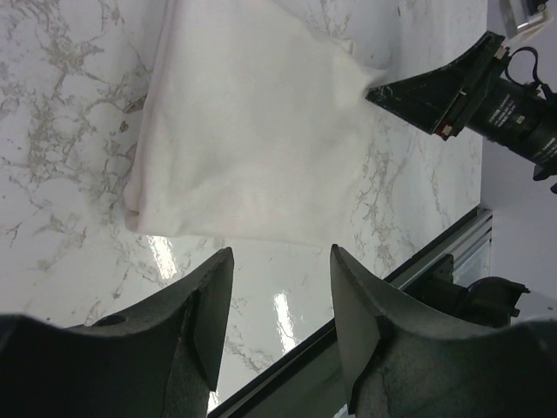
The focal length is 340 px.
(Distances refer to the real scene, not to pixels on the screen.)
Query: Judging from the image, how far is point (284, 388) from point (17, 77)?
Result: About 390 millimeters.
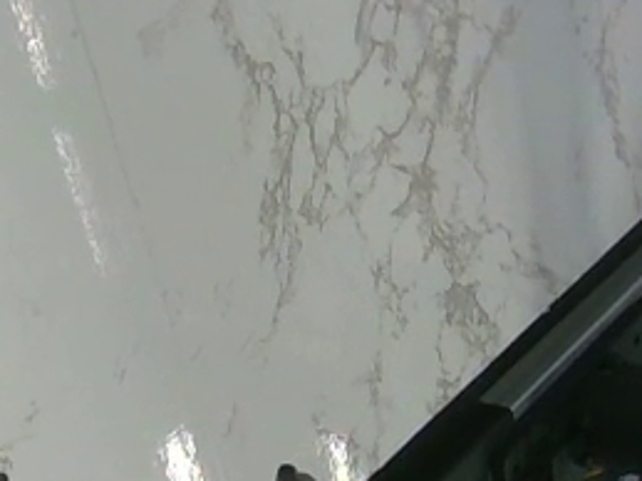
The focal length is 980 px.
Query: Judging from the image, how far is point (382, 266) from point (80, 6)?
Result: About 189 millimeters.
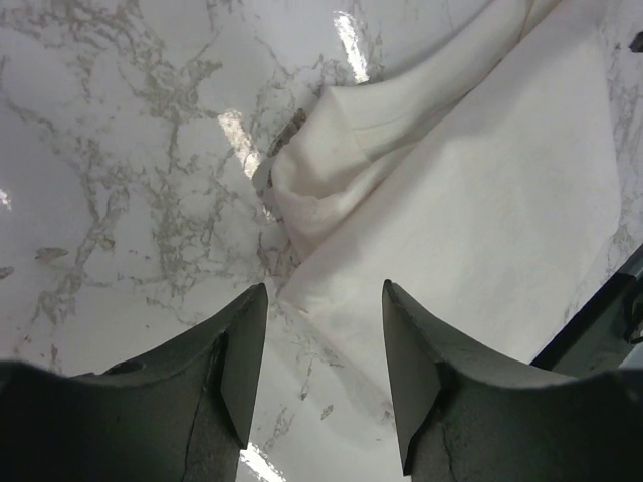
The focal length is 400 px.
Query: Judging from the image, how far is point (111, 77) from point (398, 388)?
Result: About 143 millimeters.
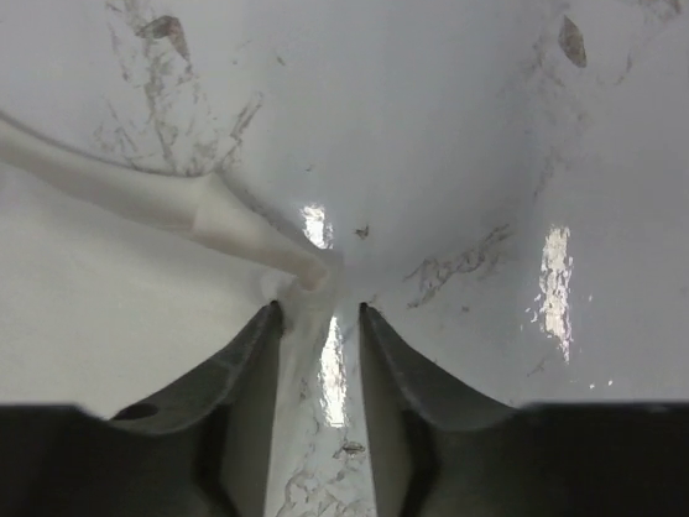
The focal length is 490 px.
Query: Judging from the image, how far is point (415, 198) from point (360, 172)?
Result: About 20 millimeters.
